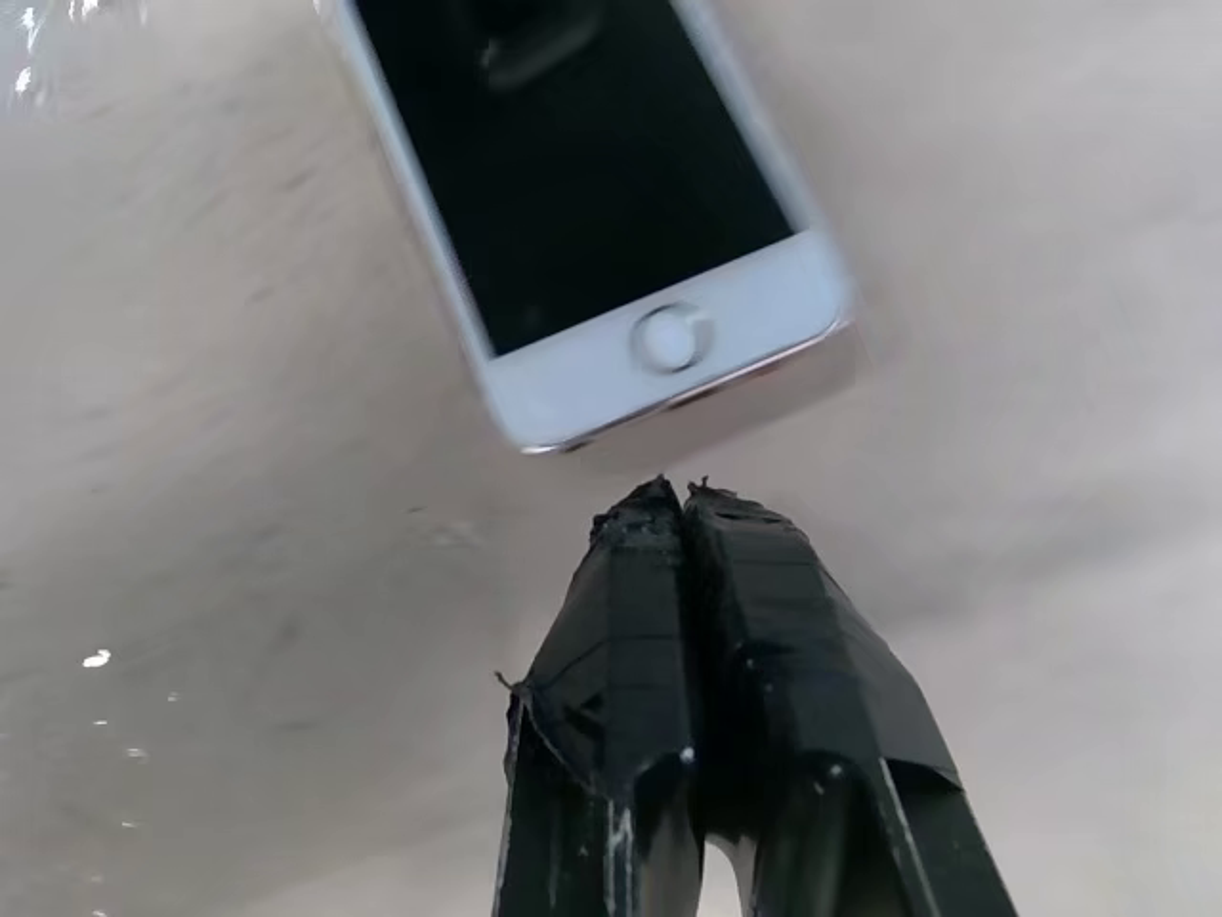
1. What's the grasp width for the round home button?
About 1.2 cm.
2. What is the distance between the camera and the round home button?
About 11.3 cm.
3. Compute the norm of the vector from the phone near (634, 253) to the round home button near (673, 335).
About 1.4 cm.
4. From this vantage point, how far off is the phone?
About 11.4 cm.
